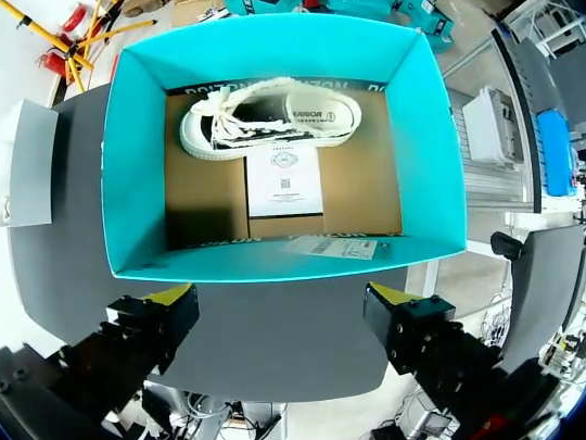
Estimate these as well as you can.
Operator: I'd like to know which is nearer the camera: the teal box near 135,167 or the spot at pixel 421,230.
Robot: teal box near 135,167
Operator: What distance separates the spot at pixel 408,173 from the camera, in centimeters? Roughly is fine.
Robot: 32
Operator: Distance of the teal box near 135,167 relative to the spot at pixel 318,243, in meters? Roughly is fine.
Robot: 0.26
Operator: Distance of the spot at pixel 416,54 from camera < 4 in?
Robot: Nope.
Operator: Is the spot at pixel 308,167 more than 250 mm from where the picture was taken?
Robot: Yep.
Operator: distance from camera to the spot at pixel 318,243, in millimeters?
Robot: 287
